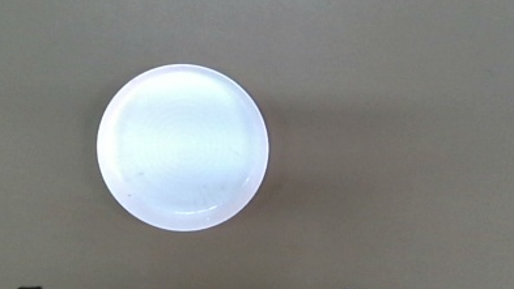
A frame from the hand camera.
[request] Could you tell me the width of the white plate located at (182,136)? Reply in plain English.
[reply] In reality, the white plate located at (182,136) is 18.5 cm wide.
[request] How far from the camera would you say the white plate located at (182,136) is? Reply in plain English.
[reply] In this image, the depth of the white plate located at (182,136) is roughly 56.0 cm.
